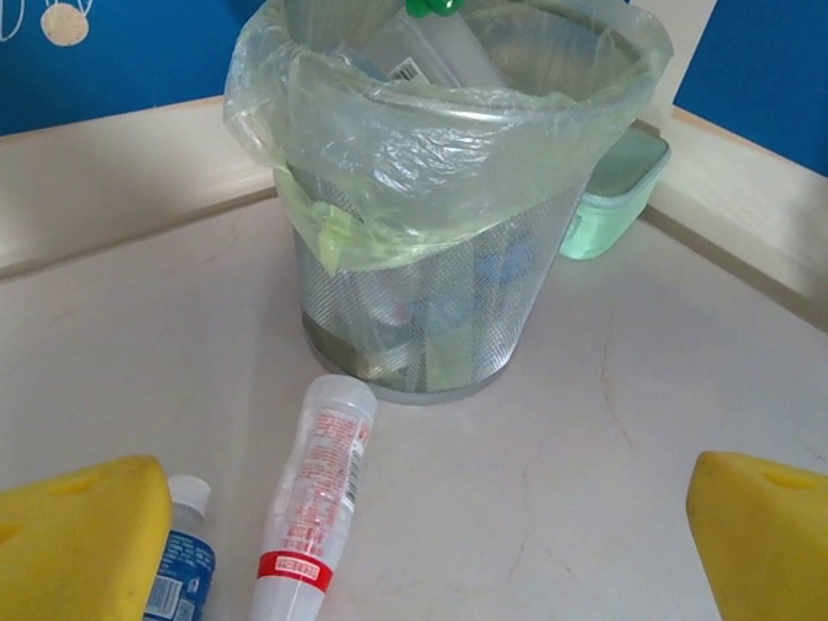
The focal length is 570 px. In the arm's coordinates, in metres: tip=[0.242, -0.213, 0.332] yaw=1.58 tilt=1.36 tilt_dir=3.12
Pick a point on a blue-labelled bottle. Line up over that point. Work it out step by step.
Blue-labelled bottle: at (179, 562)
Going straight down, the gripper lands: below the picture
Error right in the picture ≈ -0.109 m
Error up in the picture ≈ 0.098 m
Picture right, in the arm's axes = (cos(yaw), sin(yaw)) = (cos(1.58), sin(1.58)) = (-0.009, 1.000)
Picture up, in the arm's axes = (-sin(yaw), cos(yaw)) = (-1.000, -0.009)
Move = error right · picture right + error up · picture up = -0.109 · (-0.009, 1.000) + 0.098 · (-1.000, -0.009) = (-0.097, -0.110) m
New position = tip + move = (0.242, -0.213) + (-0.097, -0.110) = (0.145, -0.323) m
Distance to move = √((-0.097)² + (-0.110)²) = 0.147 m
Lined up before the move (within 0.02 m)? 0.147 ≥ 0.02, so no
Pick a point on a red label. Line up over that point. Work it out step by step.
Red label: at (311, 491)
Going straight down, the gripper lands: below the picture
Error right in the picture ≈ -0.042 m
Error up in the picture ≈ 0.148 m
Picture right, in the arm's axes = (cos(yaw), sin(yaw)) = (cos(1.58), sin(1.58)) = (-0.009, 1.000)
Picture up, in the arm's axes = (-sin(yaw), cos(yaw)) = (-1.000, -0.009)
Move = error right · picture right + error up · picture up = -0.042 · (-0.009, 1.000) + 0.148 · (-1.000, -0.009) = (-0.148, -0.043) m
New position = tip + move = (0.242, -0.213) + (-0.148, -0.043) = (0.094, -0.256) m
Distance to move = √((-0.148)² + (-0.043)²) = 0.154 m
Lined up before the move (within 0.02 m)? 0.154 ≥ 0.02, so no
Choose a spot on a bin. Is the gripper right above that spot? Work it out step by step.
Bin: at (432, 186)
Going straight down, the gripper lands: below the picture
Error right in the picture ≈ 0.014 m
Error up in the picture ≈ 0.224 m
Picture right, in the arm's axes = (cos(yaw), sin(yaw)) = (cos(1.58), sin(1.58)) = (-0.009, 1.000)
Picture up, in the arm's axes = (-sin(yaw), cos(yaw)) = (-1.000, -0.009)
Move = error right · picture right + error up · picture up = 0.014 · (-0.009, 1.000) + 0.224 · (-1.000, -0.009) = (-0.224, 0.012) m
New position = tip + move = (0.242, -0.213) + (-0.224, 0.012) = (0.018, -0.201) m
Distance to move = √((-0.224)² + 0.012²) = 0.224 m
Lined up (within 0.02 m)? 0.224 ≥ 0.02, so no
